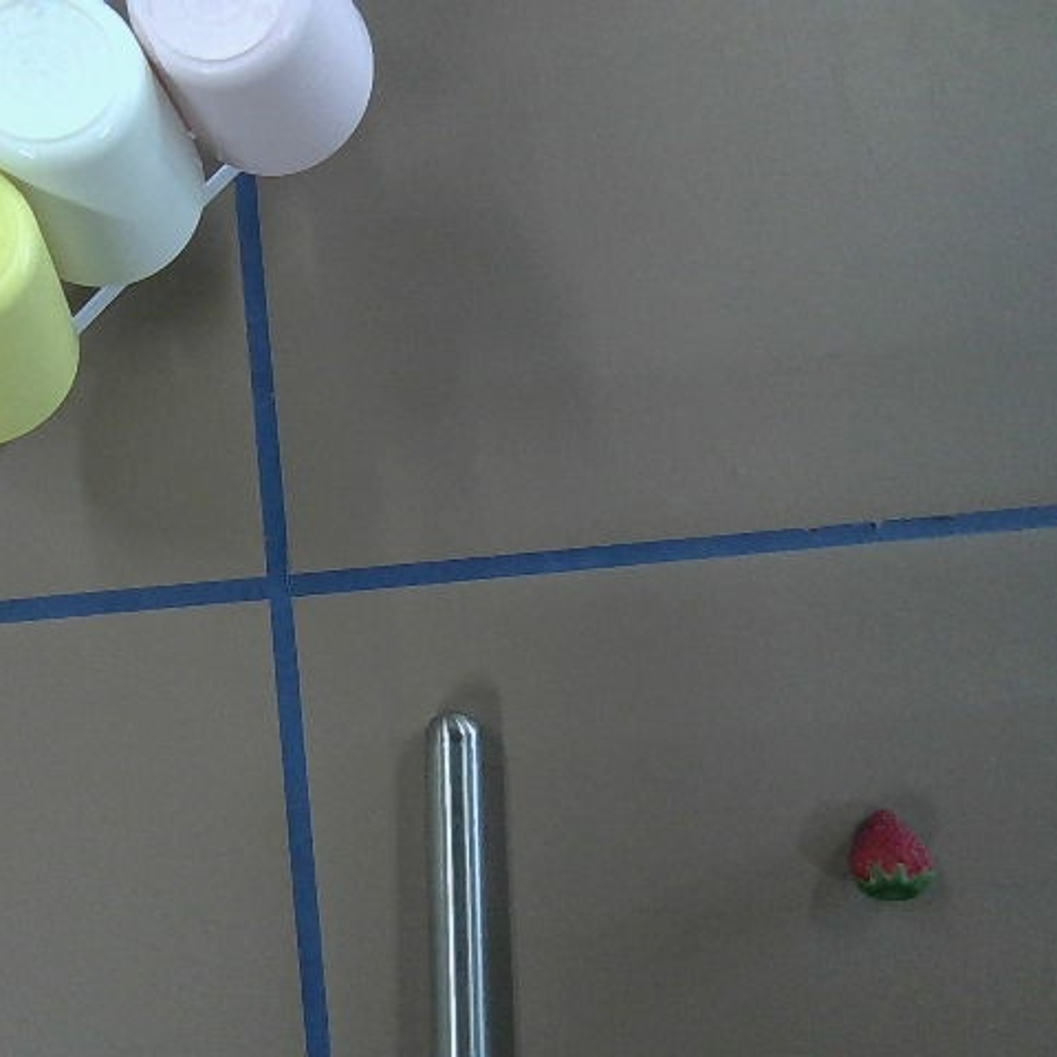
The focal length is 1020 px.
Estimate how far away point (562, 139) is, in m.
0.465
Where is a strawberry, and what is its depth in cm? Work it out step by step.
Location: (892, 864)
Edges: (862, 887), (914, 834)
Size in the image = √((914 - 862)² + (887 - 834)²) = 74 px
Physical size ≈ 3.2 cm
Depth = focal length · physical size / size in the image = 1020 · 3.2 / 74 = 44.1 cm
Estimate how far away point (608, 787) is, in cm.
43.9
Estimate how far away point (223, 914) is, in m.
0.426
